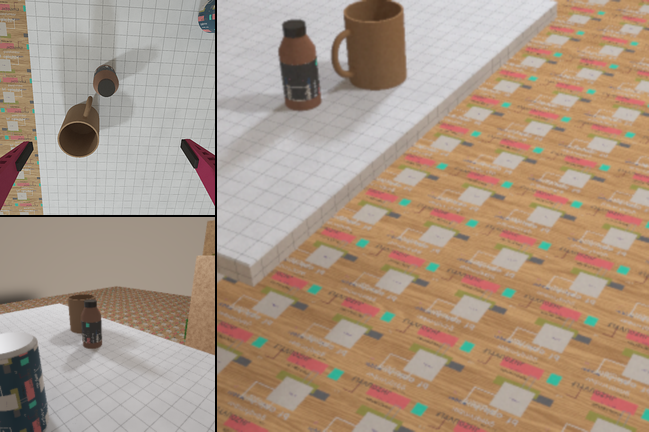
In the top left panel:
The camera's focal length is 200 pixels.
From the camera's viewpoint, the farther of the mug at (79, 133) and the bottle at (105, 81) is the mug.
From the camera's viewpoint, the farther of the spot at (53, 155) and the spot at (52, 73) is the spot at (53, 155).
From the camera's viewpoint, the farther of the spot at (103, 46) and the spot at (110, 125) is the spot at (110, 125).
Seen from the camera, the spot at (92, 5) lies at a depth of 38.9 centimetres.
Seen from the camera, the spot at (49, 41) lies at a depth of 41.0 centimetres.
